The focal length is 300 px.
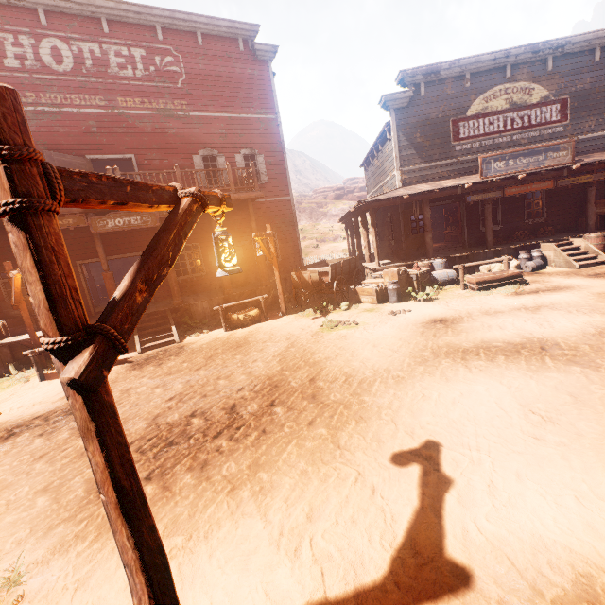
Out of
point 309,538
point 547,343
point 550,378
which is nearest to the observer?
point 309,538

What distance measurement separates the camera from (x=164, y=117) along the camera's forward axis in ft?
43.5

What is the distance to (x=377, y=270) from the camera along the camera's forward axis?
13.0 m

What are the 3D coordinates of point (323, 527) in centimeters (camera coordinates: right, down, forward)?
(19, 204, 275)

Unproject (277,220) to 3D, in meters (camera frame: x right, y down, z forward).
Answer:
(-1.33, -4.35, 16.08)

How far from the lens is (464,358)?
556 cm

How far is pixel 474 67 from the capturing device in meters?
12.8

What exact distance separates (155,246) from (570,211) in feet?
60.2

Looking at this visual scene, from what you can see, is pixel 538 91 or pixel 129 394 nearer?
pixel 129 394

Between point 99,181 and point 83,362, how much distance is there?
98cm

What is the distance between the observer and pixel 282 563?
97.8 inches

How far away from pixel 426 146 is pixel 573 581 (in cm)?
1512

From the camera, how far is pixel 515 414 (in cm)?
381

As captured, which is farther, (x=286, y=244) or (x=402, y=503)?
(x=286, y=244)

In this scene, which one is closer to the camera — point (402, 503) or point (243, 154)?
point (402, 503)

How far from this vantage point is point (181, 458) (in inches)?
160

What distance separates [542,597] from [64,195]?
12.3 ft

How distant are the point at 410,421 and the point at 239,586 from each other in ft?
8.64

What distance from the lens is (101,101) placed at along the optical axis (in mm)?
12211

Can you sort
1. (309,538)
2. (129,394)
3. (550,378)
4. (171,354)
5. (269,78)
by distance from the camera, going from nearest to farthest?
(309,538) → (550,378) → (129,394) → (171,354) → (269,78)

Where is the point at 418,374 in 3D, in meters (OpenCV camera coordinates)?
(2.01, 1.25, 5.24)

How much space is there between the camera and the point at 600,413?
3.59 meters

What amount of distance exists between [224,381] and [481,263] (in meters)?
9.47
